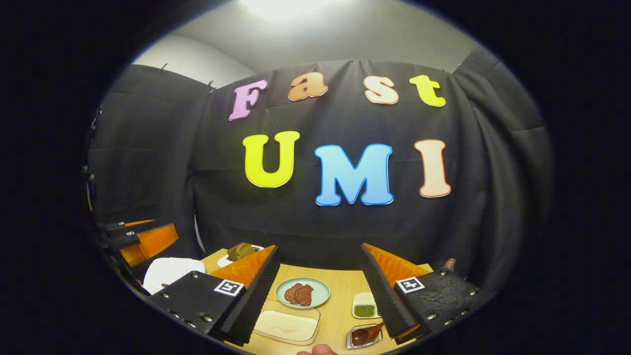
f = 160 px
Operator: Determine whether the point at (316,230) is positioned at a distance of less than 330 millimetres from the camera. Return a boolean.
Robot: False
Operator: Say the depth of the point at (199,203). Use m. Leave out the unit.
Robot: 0.838
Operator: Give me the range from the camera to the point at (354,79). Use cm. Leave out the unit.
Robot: 71.6
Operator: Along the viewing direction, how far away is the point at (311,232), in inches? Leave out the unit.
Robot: 27.7
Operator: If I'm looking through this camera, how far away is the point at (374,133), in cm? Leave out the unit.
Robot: 67.1
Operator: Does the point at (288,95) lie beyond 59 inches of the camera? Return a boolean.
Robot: False
